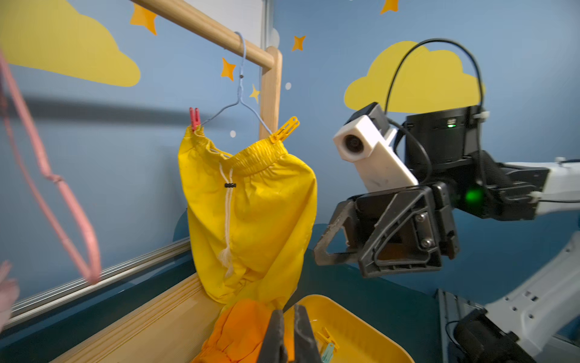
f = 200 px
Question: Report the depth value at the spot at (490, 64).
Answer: Around 47.9cm

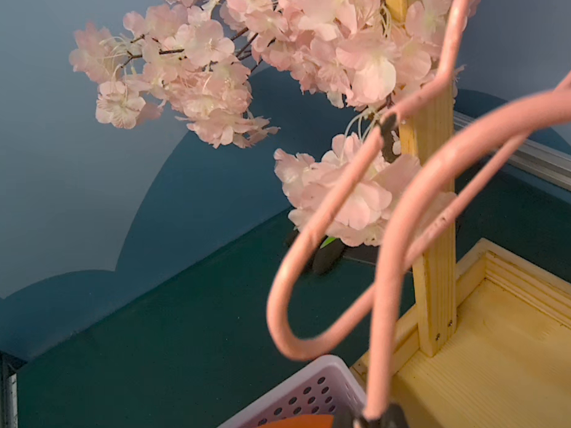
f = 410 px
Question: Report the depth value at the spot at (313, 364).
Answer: Around 39.1cm

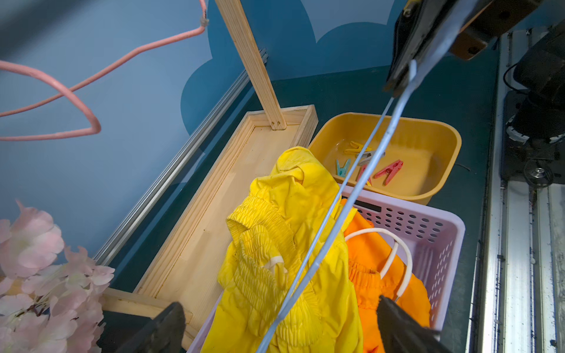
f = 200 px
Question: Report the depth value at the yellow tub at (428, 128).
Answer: Around 35.6cm

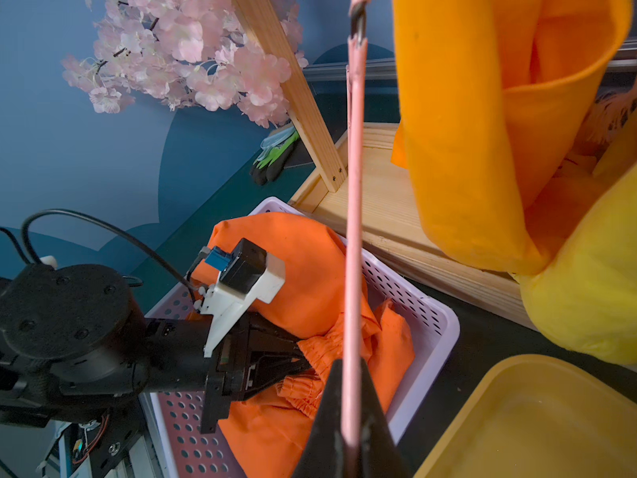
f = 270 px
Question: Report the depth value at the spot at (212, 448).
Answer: Around 31.2cm

